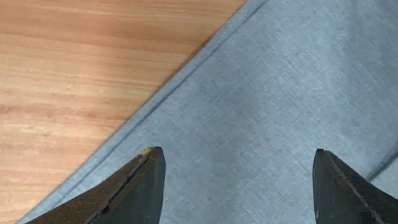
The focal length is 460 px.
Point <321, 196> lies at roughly thirteen centimetres from the camera.
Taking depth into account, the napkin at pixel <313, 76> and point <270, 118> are five centimetres apart.
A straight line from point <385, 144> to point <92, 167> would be twenty-four centimetres long.
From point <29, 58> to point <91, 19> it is five centimetres.
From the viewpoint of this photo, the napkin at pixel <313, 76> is thirty-six centimetres away.
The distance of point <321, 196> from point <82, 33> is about twenty-four centimetres.
